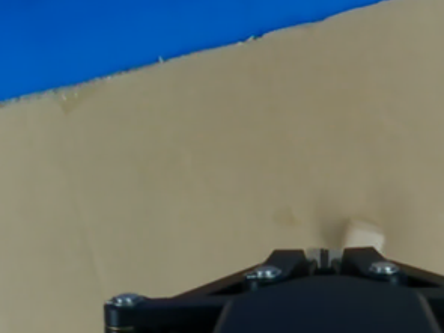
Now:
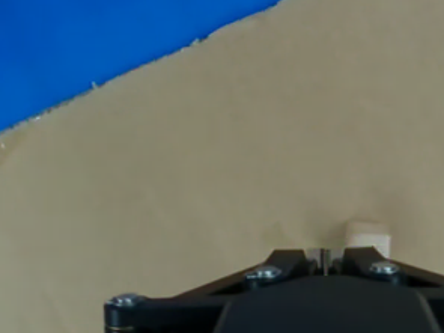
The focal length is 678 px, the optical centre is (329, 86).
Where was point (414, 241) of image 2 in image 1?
[405, 248]
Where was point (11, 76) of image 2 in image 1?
[94, 39]
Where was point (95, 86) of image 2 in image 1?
[161, 60]
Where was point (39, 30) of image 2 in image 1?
[125, 6]
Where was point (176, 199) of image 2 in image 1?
[209, 169]
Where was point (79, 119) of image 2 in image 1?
[142, 86]
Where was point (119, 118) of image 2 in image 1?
[175, 91]
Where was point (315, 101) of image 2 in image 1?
[342, 108]
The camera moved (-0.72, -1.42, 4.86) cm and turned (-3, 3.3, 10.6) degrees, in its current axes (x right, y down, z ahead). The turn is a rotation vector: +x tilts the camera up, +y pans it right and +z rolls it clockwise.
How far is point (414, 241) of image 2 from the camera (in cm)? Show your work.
Match in image 1: (405, 248)
Lens distortion: small
With the camera's turn undone = (405, 248) rotated by (3, -3.3, -10.6) degrees = (390, 197)
Disparity in y = 197 - 241 = -44 px
Pixels from centre = 197 - 86 = 111 px
Depth = (focal length * move down - pixels from centre * move ahead) / disparity = (678 * (-1.42) - 111 * 4.86) / (-44) = (-962.76 - 539.46) / (-44) = -1502.22 / (-44) = 34.1 cm
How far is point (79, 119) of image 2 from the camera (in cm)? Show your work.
Match in image 1: (142, 86)
Lens distortion: small
With the camera's turn undone = (142, 86) rotated by (3, -3.3, -10.6) degrees = (99, 89)
Disparity in y = 89 - 119 = -30 px
Pixels from centre = 89 - 86 = 3 px
Depth = (focal length * move down - pixels from centre * move ahead) / disparity = (678 * (-1.42) - 3 * 4.86) / (-30) = (-962.76 - 14.58) / (-30) = -977.34 / (-30) = 32.6 cm
